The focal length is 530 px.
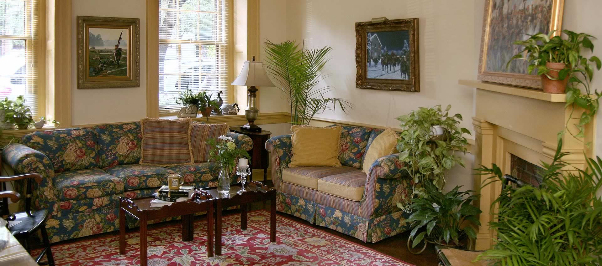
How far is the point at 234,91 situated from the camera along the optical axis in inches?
281

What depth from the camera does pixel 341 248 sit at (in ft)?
14.7

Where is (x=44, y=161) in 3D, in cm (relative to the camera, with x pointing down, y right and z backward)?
(23, -212, -440)

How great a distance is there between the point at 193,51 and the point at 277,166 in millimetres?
2203

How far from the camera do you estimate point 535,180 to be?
11.3 feet

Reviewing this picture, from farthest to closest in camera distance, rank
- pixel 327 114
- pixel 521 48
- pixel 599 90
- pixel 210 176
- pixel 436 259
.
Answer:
pixel 327 114, pixel 210 176, pixel 436 259, pixel 521 48, pixel 599 90

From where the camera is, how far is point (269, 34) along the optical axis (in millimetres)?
6969

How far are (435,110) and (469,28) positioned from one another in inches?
34.4

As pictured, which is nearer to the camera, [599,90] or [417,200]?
[599,90]

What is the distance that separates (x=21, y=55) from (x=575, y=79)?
16.9 ft

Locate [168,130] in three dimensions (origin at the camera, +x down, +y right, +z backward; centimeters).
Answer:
(-3, -138, -556)

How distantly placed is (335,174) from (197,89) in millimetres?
2613

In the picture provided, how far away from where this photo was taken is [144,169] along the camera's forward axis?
5098mm

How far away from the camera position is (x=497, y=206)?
4117mm

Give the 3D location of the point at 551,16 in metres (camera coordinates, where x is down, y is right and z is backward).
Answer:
(-0.62, 1.33, -2.82)

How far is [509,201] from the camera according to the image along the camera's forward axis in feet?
8.55

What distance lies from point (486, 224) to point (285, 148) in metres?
2.12

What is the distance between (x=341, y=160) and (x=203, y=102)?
76.3 inches

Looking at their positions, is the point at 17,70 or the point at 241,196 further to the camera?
the point at 17,70

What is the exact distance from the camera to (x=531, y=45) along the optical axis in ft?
9.01

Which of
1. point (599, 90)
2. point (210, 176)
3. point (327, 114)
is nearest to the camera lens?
point (599, 90)

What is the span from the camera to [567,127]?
2.54m

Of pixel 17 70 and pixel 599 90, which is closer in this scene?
pixel 599 90
